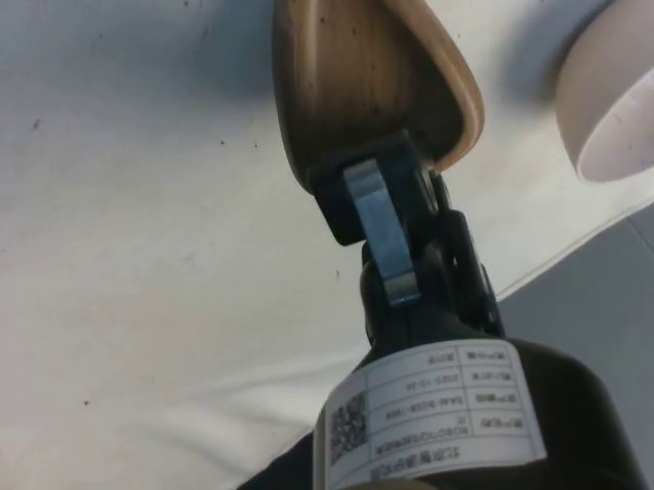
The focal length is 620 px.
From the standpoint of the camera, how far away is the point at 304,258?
407 mm

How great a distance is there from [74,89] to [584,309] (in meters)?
1.168

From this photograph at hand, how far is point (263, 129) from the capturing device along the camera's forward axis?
0.284 meters

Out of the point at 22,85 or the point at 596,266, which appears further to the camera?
the point at 596,266

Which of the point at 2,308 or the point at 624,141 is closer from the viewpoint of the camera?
the point at 2,308

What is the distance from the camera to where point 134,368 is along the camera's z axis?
0.444m

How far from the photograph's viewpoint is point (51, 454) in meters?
0.519

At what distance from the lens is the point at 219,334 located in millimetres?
453

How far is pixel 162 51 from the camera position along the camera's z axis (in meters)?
0.228

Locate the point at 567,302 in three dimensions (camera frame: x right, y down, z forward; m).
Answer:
(0.474, 0.093, 1.242)

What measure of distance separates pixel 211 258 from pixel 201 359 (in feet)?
0.475

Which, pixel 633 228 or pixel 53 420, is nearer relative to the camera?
pixel 53 420

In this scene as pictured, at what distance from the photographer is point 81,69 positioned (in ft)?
0.724

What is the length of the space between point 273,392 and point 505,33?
0.426 meters

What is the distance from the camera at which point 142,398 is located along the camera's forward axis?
497 mm

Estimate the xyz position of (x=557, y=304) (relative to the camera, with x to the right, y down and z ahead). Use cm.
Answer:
(45.8, 9.8, 125.5)

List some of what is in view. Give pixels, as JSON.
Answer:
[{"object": "cup", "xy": [358, 71]}]

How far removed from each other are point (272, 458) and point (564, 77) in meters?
0.696
